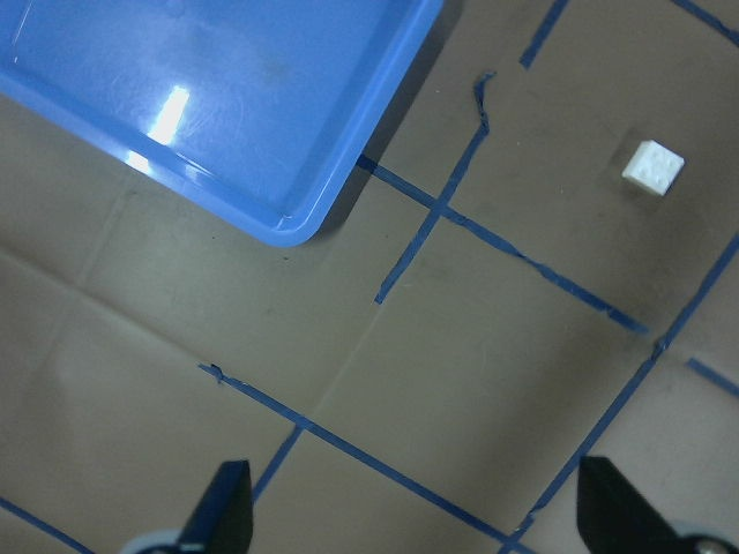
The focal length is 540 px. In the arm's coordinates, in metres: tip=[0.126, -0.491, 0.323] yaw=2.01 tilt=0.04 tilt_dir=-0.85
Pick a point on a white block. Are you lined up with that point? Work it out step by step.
White block: pixel (655, 166)
Where the gripper would land: (400, 296)
Error right in the image: about 0.209 m
Error up in the image: about 0.107 m
Image right, in the arm's axes = (cos(yaw), sin(yaw)) = (cos(2.01), sin(2.01)) = (-0.425, 0.905)
Image up, in the arm's axes = (-sin(yaw), cos(yaw)) = (-0.905, -0.425)
Move = error right * image right + error up * image up = 0.209 * (-0.425, 0.905) + 0.107 * (-0.905, -0.425) = (-0.186, 0.144) m
Goal = tip + move = (0.126, -0.491) + (-0.186, 0.144) = (-0.060, -0.347) m
Distance to move = sqrt((-0.186)^2 + 0.144^2) = 0.235 m
Lined up (within 0.02 m)? 0.235 >= 0.02, so no
